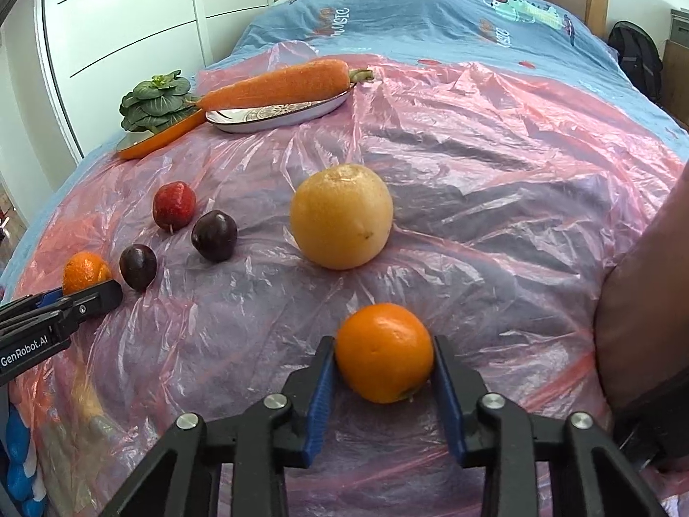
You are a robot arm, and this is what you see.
Q1. To shove the red fruit @ column 175, row 198 toward the middle of the image, which side of it do you press on, right or left?
A: right B: left
A1. B

Q2. If the picture were gradually cropped from its left side, which of the red fruit @ column 175, row 198 or the small orange @ column 382, row 345 would survive longer?
A: the small orange B: the red fruit
A2. A

Q3. Turn the image a quarter turn anticlockwise: which of the red fruit @ column 175, row 198 or the small orange @ column 382, row 345 is then nearer the right-hand edge?
A: the red fruit B: the small orange
A3. B

